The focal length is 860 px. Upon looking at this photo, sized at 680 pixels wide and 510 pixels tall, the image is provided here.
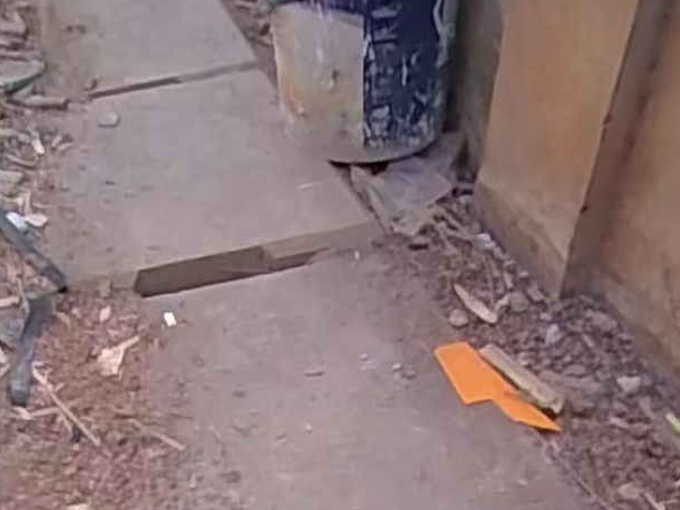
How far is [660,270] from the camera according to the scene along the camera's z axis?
1.003 m

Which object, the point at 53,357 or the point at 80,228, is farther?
the point at 80,228

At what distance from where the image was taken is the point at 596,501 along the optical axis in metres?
0.895

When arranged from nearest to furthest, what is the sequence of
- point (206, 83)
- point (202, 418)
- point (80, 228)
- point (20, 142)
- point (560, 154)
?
point (202, 418) < point (560, 154) < point (80, 228) < point (20, 142) < point (206, 83)

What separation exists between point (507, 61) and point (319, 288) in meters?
0.347

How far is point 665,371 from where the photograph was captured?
1.028 m

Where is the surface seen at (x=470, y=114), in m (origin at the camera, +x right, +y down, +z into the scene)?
(0.180, -0.201, 1.311)

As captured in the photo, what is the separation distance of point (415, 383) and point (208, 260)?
324 mm

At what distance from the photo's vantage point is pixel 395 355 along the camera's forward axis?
102.4 cm

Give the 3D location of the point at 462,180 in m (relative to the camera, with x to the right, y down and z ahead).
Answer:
(0.170, -0.106, 1.309)

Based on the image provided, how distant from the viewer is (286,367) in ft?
3.304

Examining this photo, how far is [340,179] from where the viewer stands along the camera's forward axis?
1.283 meters

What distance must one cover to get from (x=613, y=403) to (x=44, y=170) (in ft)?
2.758

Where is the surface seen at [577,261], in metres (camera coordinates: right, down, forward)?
(0.270, 0.009, 1.077)

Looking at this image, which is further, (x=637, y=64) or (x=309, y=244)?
(x=309, y=244)

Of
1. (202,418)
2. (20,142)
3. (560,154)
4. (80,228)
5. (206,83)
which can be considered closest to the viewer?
(202,418)

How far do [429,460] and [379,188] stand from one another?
47.0 cm

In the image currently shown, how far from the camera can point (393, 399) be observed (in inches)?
38.53

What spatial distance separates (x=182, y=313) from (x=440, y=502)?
1.287ft

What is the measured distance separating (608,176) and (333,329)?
0.346 m

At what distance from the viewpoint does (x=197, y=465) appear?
0.881 metres

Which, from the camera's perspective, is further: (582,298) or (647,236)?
(582,298)

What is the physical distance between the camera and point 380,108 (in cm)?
125.1
